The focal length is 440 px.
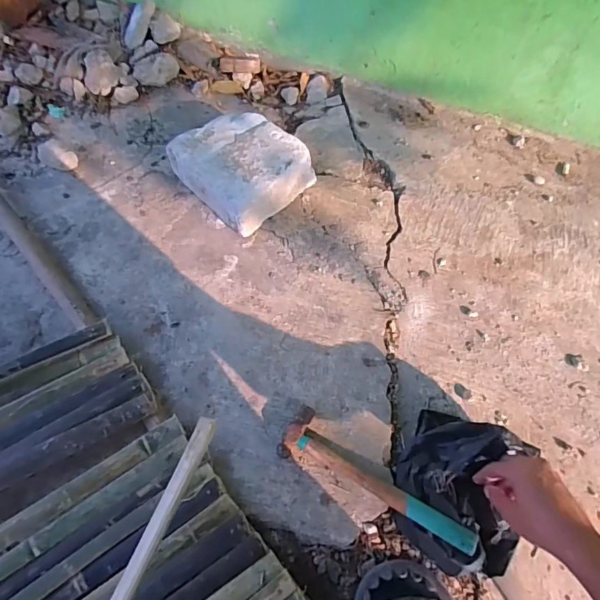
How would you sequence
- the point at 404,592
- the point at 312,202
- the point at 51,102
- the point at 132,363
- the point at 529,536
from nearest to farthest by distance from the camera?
the point at 529,536 < the point at 404,592 < the point at 132,363 < the point at 312,202 < the point at 51,102

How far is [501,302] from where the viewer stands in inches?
29.94

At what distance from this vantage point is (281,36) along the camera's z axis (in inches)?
39.54

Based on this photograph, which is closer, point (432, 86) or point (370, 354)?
point (370, 354)

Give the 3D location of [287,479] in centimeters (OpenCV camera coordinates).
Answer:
(-1.7, 25.7, 62.7)

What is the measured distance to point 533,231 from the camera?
0.819m

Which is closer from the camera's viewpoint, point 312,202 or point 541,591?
point 541,591

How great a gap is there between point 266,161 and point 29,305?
1.619 feet

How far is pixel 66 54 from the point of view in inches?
41.57

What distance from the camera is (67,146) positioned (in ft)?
3.202

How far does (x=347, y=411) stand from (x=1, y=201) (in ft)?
2.542

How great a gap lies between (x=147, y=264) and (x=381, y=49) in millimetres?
665

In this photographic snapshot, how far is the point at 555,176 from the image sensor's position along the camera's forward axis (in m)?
0.874

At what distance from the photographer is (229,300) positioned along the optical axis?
771 mm

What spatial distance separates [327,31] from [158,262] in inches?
24.56

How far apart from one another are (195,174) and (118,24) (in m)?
0.628

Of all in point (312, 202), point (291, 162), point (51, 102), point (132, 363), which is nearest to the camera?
point (132, 363)

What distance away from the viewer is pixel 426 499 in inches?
23.00

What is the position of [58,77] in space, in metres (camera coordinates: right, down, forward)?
(-0.577, -0.532, 1.048)

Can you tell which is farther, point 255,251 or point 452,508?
point 255,251

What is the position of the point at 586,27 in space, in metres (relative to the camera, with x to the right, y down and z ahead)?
(0.478, -0.455, 0.730)

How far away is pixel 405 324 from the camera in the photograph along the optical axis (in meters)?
0.744

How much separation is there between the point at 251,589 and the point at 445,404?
1.240ft
